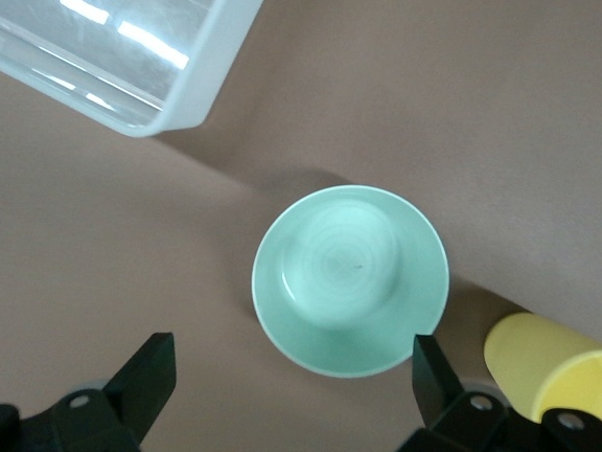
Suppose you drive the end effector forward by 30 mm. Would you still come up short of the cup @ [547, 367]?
yes
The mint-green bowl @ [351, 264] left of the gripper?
no
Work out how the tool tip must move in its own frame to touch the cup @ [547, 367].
right 14.1 cm; down 3.6 cm; forward 6.3 cm
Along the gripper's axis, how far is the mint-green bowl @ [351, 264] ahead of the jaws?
12.3 cm
